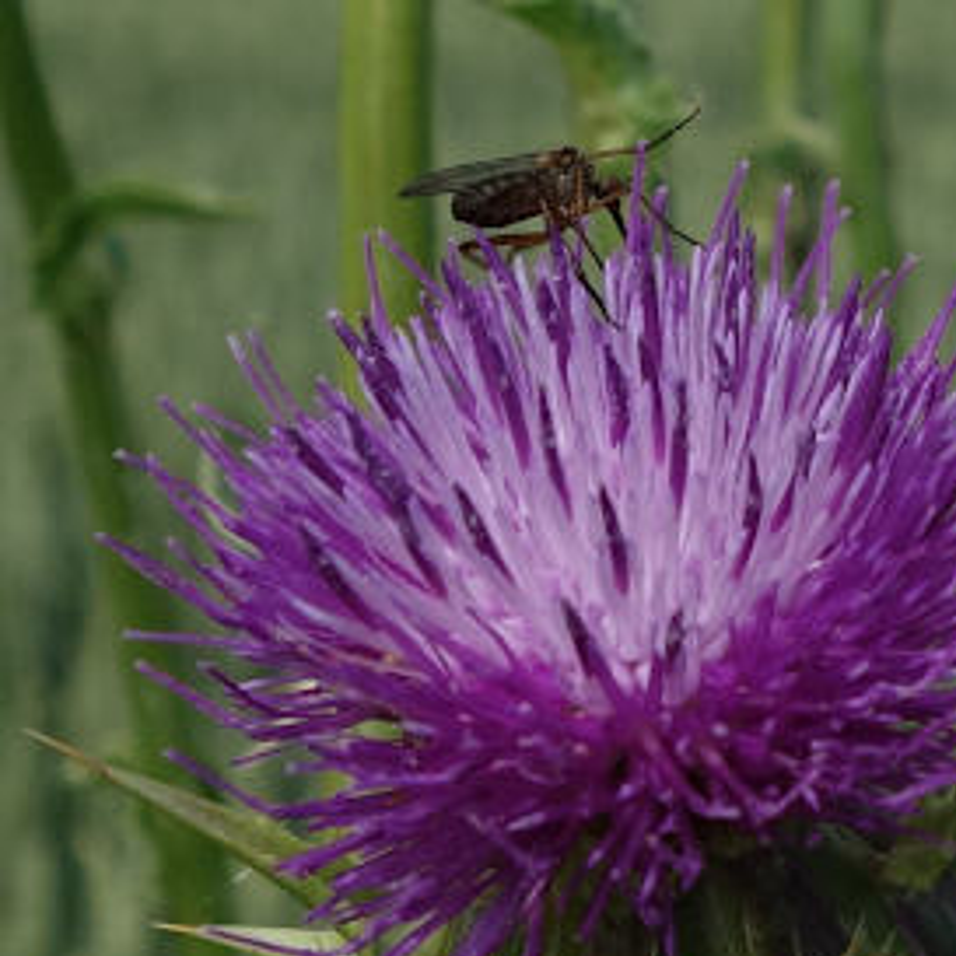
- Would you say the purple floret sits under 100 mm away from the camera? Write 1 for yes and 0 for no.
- 0
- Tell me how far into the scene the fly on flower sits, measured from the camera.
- 214 mm.
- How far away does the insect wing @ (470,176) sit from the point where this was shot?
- 211 mm.
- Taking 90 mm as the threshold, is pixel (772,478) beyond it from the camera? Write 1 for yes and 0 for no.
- 1
